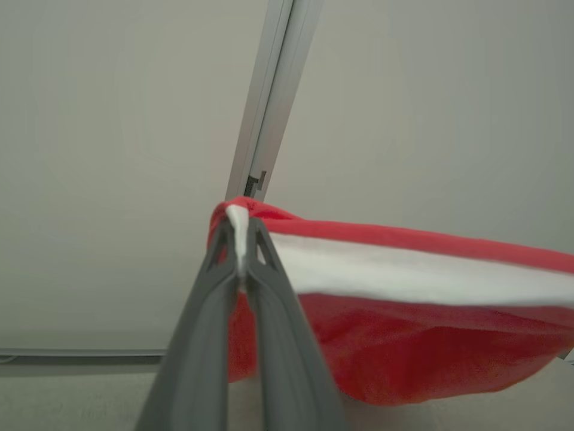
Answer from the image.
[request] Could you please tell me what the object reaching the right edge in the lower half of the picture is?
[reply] It is a piece of red fabric with a white stripe.
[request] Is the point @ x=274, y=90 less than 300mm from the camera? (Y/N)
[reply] N.
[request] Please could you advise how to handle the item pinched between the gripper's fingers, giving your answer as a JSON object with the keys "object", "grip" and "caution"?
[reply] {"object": "red and white cloth", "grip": "keep the fingers closed firmly on the pinched fold", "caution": "move slowly so the loose fabric does not slip or snag"}
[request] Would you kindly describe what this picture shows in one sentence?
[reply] A grey two-fingered gripper is pinching a red and white cloth in front of pale panels with a metal frame strip running between them.
